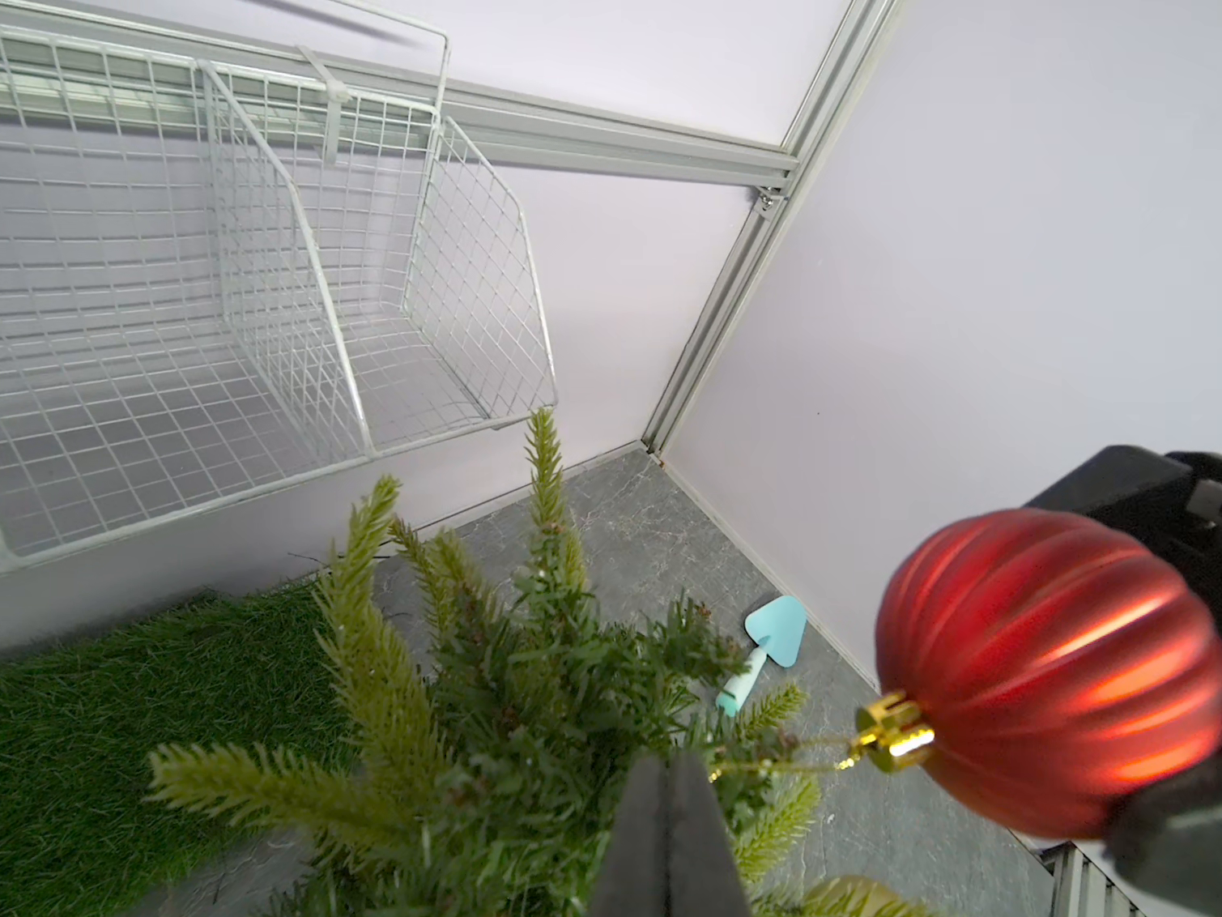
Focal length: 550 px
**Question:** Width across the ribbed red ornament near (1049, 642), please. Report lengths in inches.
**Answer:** 1.9in

